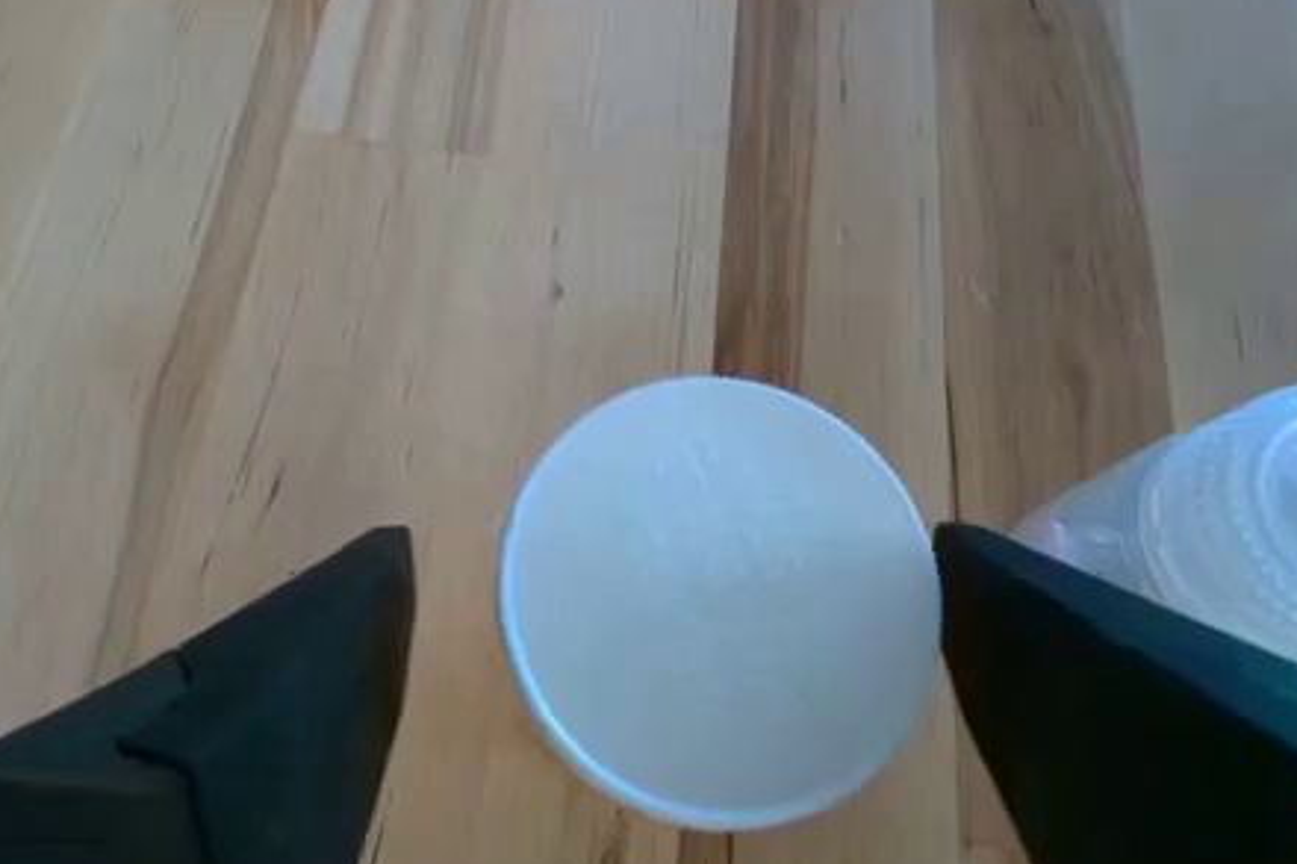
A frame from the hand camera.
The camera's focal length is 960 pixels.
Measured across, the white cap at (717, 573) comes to 44 millimetres.
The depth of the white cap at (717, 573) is 96 millimetres.
